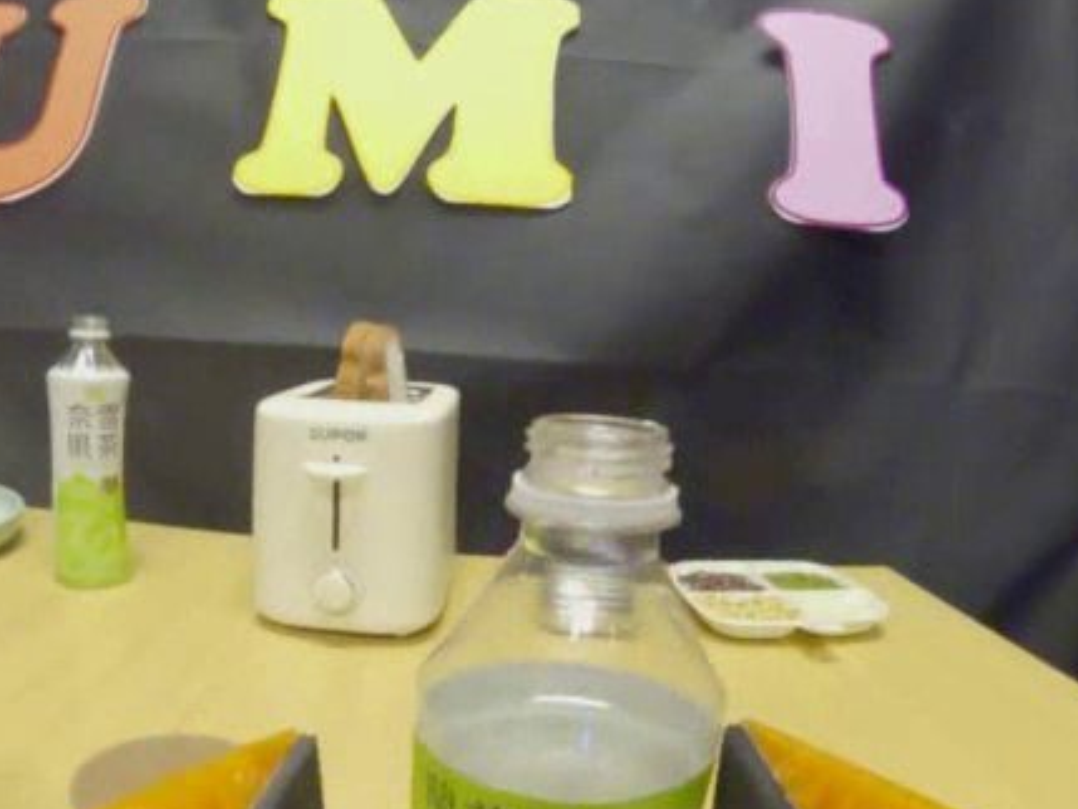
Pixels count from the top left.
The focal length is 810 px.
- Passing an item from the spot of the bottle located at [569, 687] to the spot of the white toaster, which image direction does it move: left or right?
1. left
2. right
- 1
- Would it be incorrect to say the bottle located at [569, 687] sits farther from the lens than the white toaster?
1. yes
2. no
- 1
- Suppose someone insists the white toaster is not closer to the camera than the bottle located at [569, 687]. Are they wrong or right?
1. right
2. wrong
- 1
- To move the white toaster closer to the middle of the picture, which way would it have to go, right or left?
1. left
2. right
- 2
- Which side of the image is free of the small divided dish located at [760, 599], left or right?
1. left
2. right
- 1
